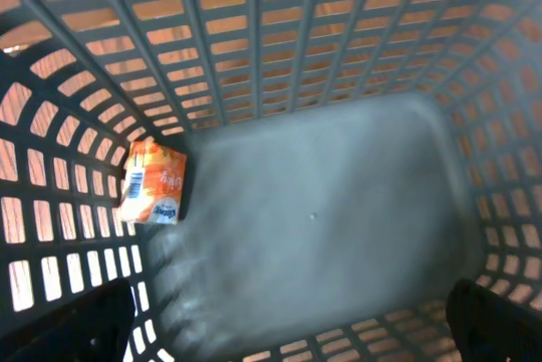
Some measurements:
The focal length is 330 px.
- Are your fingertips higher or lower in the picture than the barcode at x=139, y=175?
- lower
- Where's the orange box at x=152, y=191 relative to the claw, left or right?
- left
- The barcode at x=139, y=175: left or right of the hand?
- left
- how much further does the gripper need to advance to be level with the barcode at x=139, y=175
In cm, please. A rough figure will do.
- 20 centimetres
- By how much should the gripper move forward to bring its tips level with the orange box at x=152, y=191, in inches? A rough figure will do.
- 8 inches
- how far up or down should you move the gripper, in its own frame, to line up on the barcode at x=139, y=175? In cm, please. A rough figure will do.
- 5 centimetres down
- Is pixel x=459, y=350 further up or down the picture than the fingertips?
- down
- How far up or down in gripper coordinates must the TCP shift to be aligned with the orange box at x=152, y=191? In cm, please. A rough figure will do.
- 7 centimetres down
